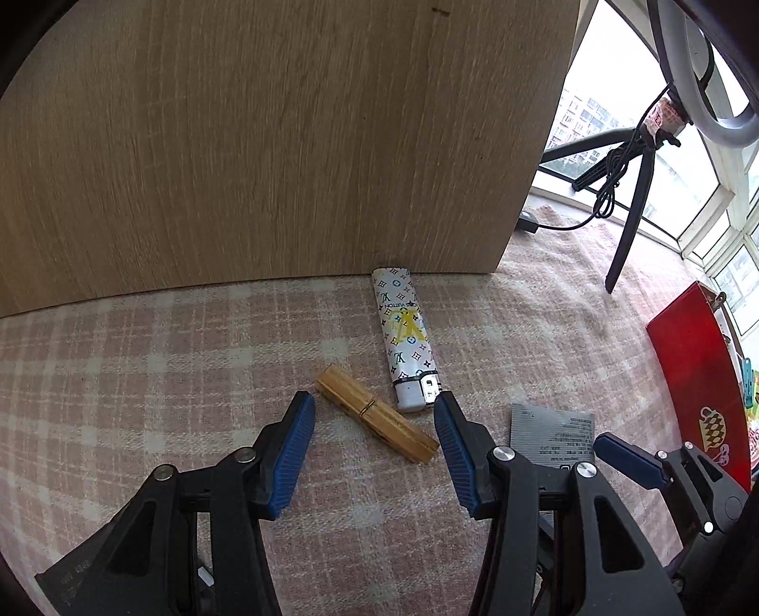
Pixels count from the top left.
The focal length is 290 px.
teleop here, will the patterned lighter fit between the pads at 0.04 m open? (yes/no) Yes
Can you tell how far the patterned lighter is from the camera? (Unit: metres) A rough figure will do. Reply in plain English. Estimated at 0.14 m.
